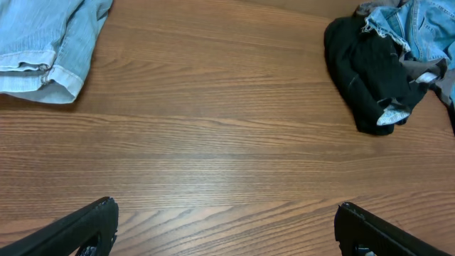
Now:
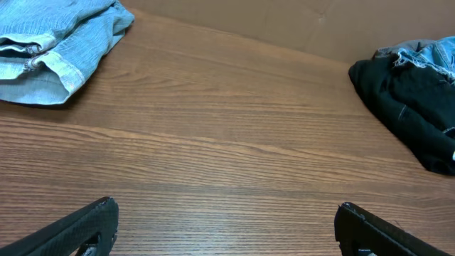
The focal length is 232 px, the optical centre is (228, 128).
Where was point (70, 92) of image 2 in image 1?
[75, 96]
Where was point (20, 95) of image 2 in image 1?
[42, 97]
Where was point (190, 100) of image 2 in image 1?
[167, 82]
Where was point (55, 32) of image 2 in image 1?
[54, 44]
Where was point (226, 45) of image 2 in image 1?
[203, 12]
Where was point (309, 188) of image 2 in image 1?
[252, 151]
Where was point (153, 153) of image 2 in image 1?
[139, 132]
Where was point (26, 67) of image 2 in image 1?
[43, 83]
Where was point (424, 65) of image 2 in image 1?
[384, 35]
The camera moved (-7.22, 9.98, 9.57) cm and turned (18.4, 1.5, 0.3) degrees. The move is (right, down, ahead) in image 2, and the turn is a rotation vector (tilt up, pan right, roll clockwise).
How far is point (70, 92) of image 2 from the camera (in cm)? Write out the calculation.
Match in image 1: (75, 96)
Lens distortion: small
Corrected for the turn = (75, 96) rotated by (-18.4, -1.5, -0.3) degrees = (65, 172)
Shift in y = 172 - 92 = 80 px
Pixels from centre = 172 - 128 = 44 px
Depth = (focal length * move down - pixels from centre * move ahead) / shift = (232 * 9.98 - 44 * 9.57) / 80 = (2315.36 - 421.08) / 80 = 1894.28 / 80 = 23.7 cm
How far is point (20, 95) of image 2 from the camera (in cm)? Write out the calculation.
Match in image 1: (42, 97)
Lens distortion: small
Corrected for the turn = (42, 97) rotated by (-18.4, -1.5, -0.3) degrees = (30, 173)
Shift in y = 173 - 95 = 78 px
Pixels from centre = 173 - 128 = 45 px
Depth = (focal length * move down - pixels from centre * move ahead) / shift = (232 * 9.98 - 45 * 9.57) / 78 = (2315.36 - 430.65) / 78 = 1884.71 / 78 = 24.2 cm
